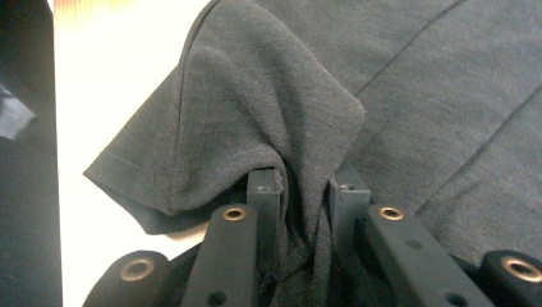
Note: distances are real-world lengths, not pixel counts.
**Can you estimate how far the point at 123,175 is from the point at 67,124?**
The distance is about 6.5 cm.

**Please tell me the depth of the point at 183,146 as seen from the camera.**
9.4 cm from the camera.

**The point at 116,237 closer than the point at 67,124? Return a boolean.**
True

